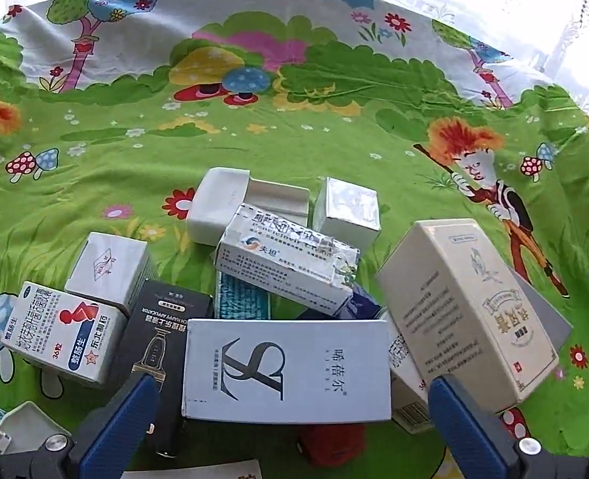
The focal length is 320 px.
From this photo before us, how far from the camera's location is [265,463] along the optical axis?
14.4 cm

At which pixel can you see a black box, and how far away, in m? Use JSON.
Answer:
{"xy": [157, 338], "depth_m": 0.139}

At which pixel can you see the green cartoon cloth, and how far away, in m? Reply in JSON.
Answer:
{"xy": [141, 170], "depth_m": 0.254}

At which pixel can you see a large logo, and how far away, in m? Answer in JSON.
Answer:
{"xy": [264, 366], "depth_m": 0.117}

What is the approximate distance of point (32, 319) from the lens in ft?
0.408

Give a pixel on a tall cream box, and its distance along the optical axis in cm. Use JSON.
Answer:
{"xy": [467, 312], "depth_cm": 12.0}

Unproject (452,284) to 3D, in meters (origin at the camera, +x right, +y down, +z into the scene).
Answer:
(0.069, 0.018, 0.128)

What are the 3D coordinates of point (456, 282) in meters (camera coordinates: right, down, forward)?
(0.070, 0.017, 0.126)

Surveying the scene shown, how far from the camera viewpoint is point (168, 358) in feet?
0.442

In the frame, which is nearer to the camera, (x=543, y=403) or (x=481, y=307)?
(x=481, y=307)

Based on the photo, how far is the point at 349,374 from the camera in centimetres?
11.6

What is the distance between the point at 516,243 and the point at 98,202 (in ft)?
1.332

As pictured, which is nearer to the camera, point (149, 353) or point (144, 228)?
point (149, 353)

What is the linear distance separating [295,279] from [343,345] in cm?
5.4

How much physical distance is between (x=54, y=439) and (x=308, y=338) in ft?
0.321

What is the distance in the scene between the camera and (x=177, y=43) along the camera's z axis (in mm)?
330

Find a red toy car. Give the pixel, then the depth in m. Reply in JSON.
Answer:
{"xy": [333, 443], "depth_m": 0.131}

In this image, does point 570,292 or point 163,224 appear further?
point 570,292

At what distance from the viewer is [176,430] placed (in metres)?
0.119

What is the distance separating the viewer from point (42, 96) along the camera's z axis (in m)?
0.263

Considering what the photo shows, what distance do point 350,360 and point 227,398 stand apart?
5.0 centimetres

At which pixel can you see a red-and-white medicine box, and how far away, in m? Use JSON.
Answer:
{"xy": [62, 333], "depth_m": 0.126}

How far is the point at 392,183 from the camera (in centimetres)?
30.0
